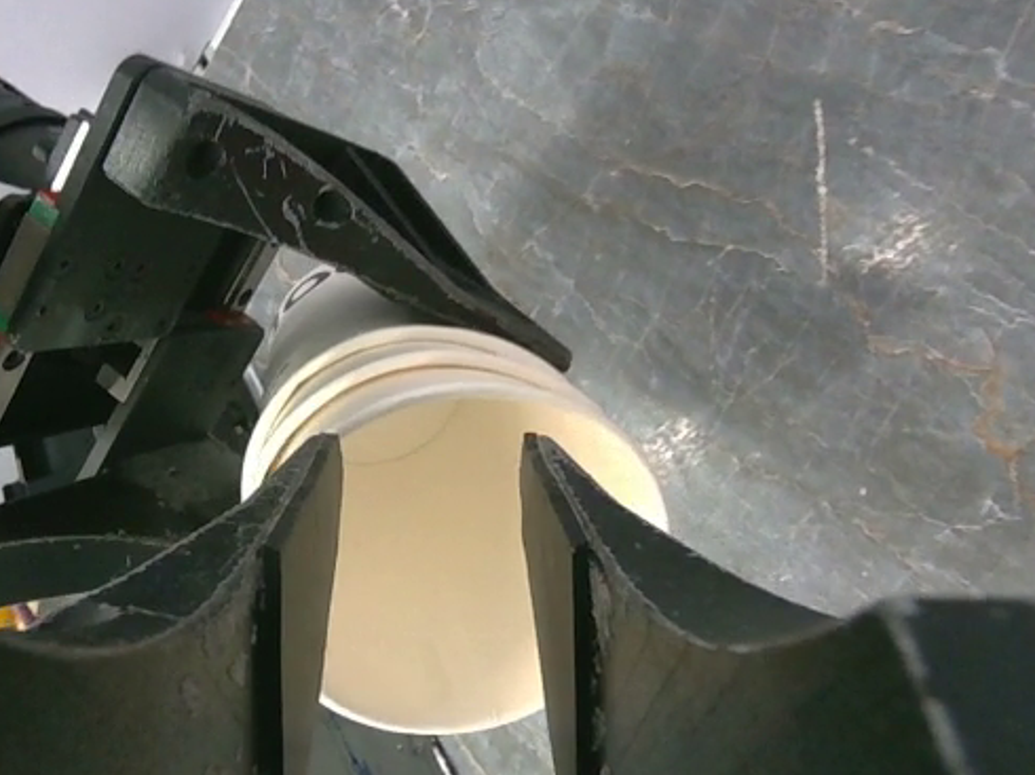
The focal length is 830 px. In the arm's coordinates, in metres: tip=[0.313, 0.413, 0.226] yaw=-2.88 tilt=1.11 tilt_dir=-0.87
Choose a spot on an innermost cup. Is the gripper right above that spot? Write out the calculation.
Innermost cup: at (434, 653)
Where the gripper would land: (803, 425)
Offset right in the picture ~ -0.031 m
Offset up in the picture ~ -0.049 m
Picture right, in the arm's axes = (cos(yaw), sin(yaw)) = (cos(-2.88), sin(-2.88)) = (-0.966, -0.259)
Picture up, in the arm's axes = (-sin(yaw), cos(yaw)) = (0.259, -0.966)
Move = offset right * picture right + offset up * picture up = -0.031 * (-0.966, -0.259) + (-0.049) * (0.259, -0.966) = (0.017, 0.055) m
Goal = tip + move = (0.313, 0.413) + (0.017, 0.055) = (0.330, 0.468) m
Distance to move = sqrt(0.017**2 + 0.055**2) = 0.058 m
Lined up (within 0.02 m)? 0.058 >= 0.02, so no
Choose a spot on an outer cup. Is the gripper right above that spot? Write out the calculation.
Outer cup: at (377, 398)
Where the gripper would land: (803, 425)
Offset right in the picture ~ -0.016 m
Offset up in the picture ~ 0.010 m
Picture right, in the arm's axes = (cos(yaw), sin(yaw)) = (cos(-2.88), sin(-2.88)) = (-0.966, -0.259)
Picture up, in the arm's axes = (-sin(yaw), cos(yaw)) = (0.259, -0.966)
Move = offset right * picture right + offset up * picture up = -0.016 * (-0.966, -0.259) + 0.010 * (0.259, -0.966) = (0.018, -0.006) m
Goal = tip + move = (0.313, 0.413) + (0.018, -0.006) = (0.331, 0.407) m
Distance to move = sqrt(0.018**2 + (-0.006)**2) = 0.019 m
Lined up (within 0.02 m)? 0.019 < 0.02, so yes
